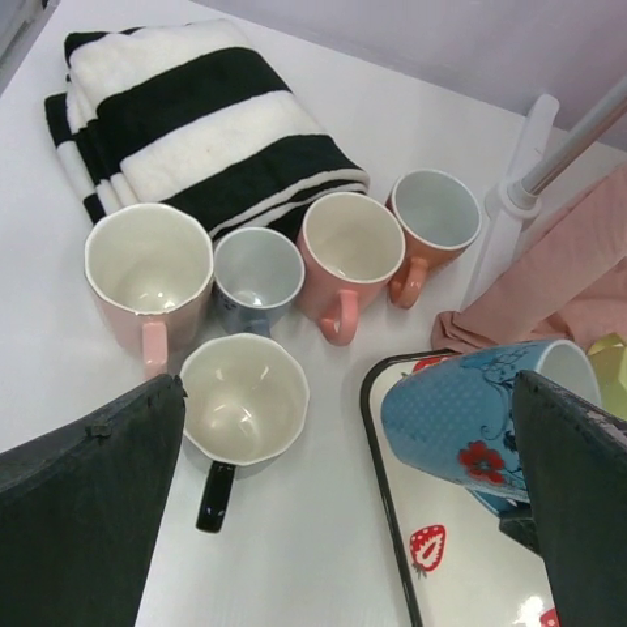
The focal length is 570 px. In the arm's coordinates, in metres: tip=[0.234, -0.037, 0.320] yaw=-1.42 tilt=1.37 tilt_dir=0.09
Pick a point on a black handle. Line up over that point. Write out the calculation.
Black handle: pixel (220, 480)
Going straight down, the gripper lands at: (236, 526)
Offset right in the image ≈ -0.020 m
Offset up in the image ≈ 0.014 m
Image right, in the arm's axes = (cos(yaw), sin(yaw)) = (cos(-1.42), sin(-1.42)) = (0.150, -0.989)
Image up, in the arm's axes = (-sin(yaw), cos(yaw)) = (0.989, 0.150)
Move = offset right · image right + offset up · image up = -0.020 · (0.150, -0.989) + 0.014 · (0.989, 0.150) = (0.011, 0.022) m
Target = tip + move = (0.234, -0.037) + (0.011, 0.022) = (0.245, -0.015) m
Distance to move = √(0.011² + 0.022²) = 0.025 m
Already lined up (within 0.02 m)? 0.025 ≥ 0.02, so no
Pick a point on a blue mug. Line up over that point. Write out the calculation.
Blue mug: pixel (447, 418)
Going straight down, the gripper lands at: (236, 526)
Offset right in the image ≈ 0.085 m
Offset up in the image ≈ 0.033 m
Image right, in the arm's axes = (cos(yaw), sin(yaw)) = (cos(-1.42), sin(-1.42)) = (0.150, -0.989)
Image up, in the arm's axes = (-sin(yaw), cos(yaw)) = (0.989, 0.150)
Move = offset right · image right + offset up · image up = 0.085 · (0.150, -0.989) + 0.033 · (0.989, 0.150) = (0.045, -0.079) m
Target = tip + move = (0.234, -0.037) + (0.045, -0.079) = (0.279, -0.116) m
Distance to move = √(0.045² + (-0.079)²) = 0.091 m
Already lined up (within 0.02 m)? 0.091 ≥ 0.02, so no
